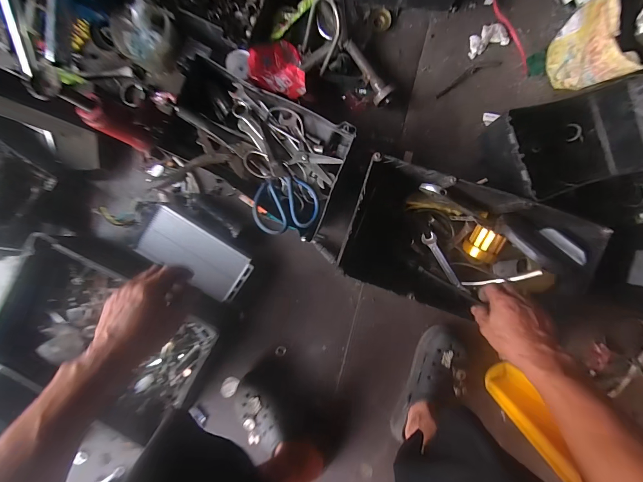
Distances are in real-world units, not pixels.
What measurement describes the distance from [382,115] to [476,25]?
25.9cm

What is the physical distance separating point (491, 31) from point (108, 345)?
0.832m

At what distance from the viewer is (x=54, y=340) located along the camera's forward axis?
23.76 inches

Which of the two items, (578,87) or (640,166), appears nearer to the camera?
(640,166)

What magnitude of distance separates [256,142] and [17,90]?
0.371m

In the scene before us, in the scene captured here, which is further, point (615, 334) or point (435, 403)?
point (615, 334)

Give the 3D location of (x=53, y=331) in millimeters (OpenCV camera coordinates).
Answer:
(-535, 181, 627)

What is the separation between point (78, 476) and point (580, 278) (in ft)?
3.458

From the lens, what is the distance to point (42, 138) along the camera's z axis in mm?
632

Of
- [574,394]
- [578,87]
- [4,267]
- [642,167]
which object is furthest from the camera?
[4,267]

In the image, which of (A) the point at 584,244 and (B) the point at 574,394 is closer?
(B) the point at 574,394

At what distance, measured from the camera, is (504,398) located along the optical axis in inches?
23.50

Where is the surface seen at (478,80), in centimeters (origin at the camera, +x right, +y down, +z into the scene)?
(32.1, -32.9, 64.3)

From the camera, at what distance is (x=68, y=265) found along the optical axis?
599 mm

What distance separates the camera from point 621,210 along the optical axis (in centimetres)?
65.9

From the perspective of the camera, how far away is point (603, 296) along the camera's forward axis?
658mm

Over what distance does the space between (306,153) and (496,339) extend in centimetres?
43.6

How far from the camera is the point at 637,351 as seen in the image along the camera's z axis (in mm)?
638

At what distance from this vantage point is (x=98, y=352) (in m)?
0.296

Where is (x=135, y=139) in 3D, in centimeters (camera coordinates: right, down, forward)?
(-35.9, -19.6, 60.7)

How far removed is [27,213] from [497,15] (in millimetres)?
1017

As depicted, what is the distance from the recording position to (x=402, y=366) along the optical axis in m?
0.673

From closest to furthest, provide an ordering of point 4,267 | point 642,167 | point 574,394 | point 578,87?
point 574,394 < point 642,167 < point 578,87 < point 4,267
